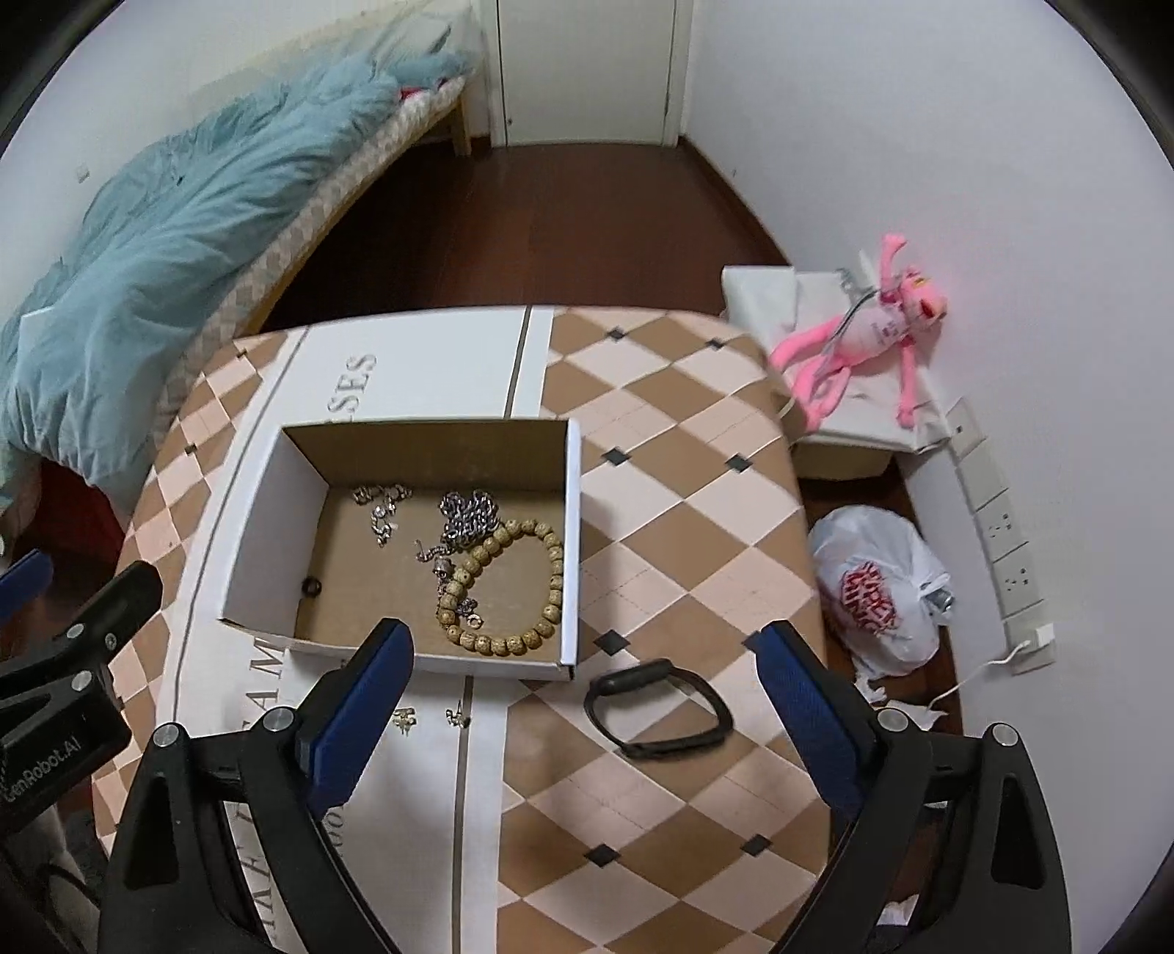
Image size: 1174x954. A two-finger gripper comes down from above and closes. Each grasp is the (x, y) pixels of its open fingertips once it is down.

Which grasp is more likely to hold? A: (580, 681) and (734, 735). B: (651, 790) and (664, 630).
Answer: B

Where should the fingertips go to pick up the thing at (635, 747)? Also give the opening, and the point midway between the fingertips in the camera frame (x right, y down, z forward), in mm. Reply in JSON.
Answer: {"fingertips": [[657, 647], [661, 773]], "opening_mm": 68, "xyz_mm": [40, 109, 214]}

